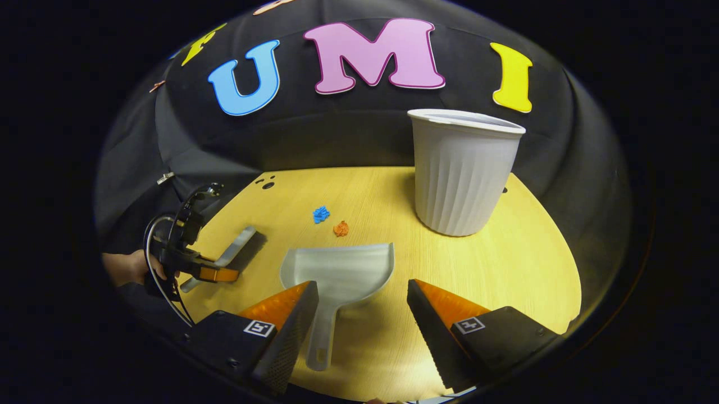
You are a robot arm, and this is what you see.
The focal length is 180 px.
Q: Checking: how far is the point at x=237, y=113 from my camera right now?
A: approximately 0.451 m
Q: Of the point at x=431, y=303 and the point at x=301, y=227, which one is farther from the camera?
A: the point at x=301, y=227
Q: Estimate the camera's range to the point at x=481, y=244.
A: approximately 0.301 m
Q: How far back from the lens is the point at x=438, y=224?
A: approximately 0.327 m
